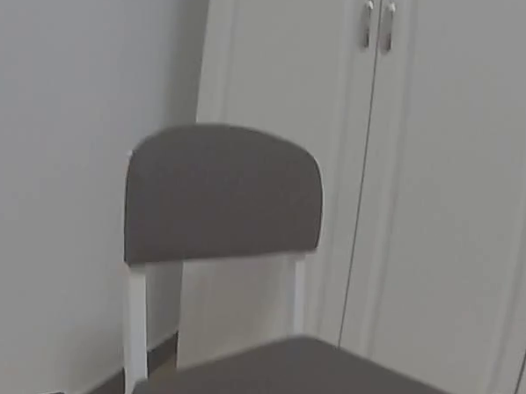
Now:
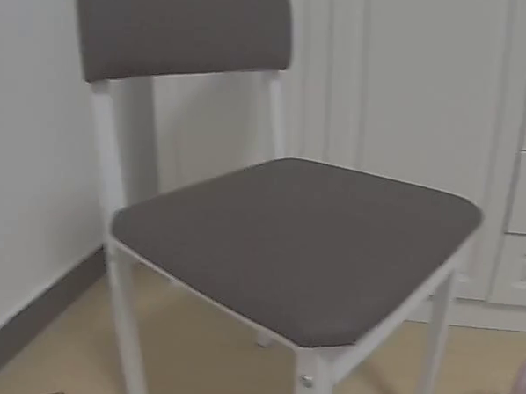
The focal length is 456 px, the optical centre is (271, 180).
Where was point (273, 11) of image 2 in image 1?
[305, 206]
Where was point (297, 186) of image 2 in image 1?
[310, 374]
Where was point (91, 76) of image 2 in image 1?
[130, 258]
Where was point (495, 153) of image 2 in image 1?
[505, 340]
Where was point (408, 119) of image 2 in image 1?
[424, 302]
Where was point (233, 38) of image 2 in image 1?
[266, 227]
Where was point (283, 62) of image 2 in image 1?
[310, 246]
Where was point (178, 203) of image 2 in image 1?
[195, 382]
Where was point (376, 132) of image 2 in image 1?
[392, 312]
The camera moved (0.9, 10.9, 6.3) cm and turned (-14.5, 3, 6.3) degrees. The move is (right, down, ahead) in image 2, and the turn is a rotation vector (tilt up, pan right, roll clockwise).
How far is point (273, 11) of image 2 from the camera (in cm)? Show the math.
Same point in image 1: (305, 206)
Lens distortion: too large to triangulate
Depth by eye: about 73.9 cm
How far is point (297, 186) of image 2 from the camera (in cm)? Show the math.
Same point in image 1: (310, 374)
Lens distortion: too large to triangulate
Depth by eye: about 67.0 cm
